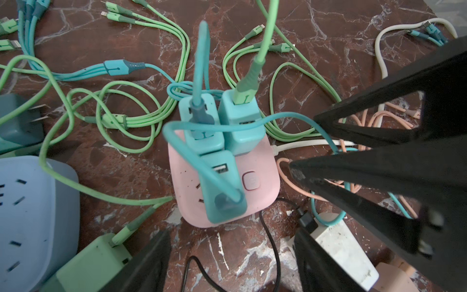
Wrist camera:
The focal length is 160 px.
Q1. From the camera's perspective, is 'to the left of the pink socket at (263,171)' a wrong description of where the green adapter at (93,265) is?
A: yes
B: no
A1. B

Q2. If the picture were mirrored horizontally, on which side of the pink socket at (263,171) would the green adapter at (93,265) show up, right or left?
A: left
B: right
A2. B

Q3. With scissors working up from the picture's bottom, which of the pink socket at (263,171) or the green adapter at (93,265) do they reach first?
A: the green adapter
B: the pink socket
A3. A

